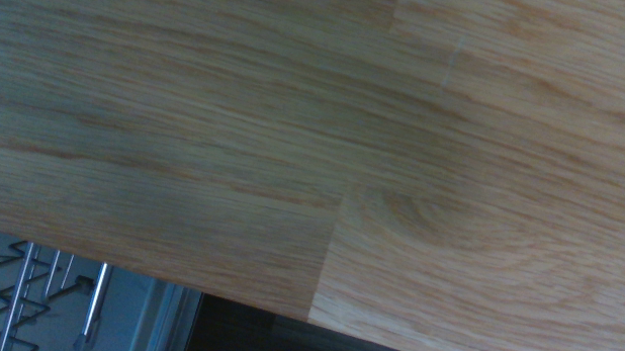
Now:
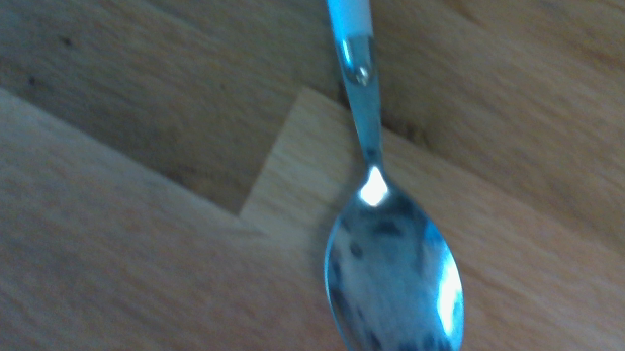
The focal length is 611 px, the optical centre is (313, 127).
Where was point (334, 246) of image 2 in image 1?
out of view
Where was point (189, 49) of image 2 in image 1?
out of view
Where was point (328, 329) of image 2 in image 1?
out of view
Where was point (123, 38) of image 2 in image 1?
out of view
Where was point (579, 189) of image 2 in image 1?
out of view
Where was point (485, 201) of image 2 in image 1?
out of view
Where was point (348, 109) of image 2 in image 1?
out of view
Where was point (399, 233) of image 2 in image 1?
out of view
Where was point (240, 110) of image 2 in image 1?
out of view
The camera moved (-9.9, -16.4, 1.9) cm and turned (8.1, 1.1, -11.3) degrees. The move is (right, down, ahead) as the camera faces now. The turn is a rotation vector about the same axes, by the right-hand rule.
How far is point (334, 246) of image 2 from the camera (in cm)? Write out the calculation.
Same point in image 1: out of view, so can't triangulate
Estimated depth: about 20.6 cm
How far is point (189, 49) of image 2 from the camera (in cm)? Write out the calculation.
Same point in image 1: out of view, so can't triangulate
Estimated depth: about 22.3 cm
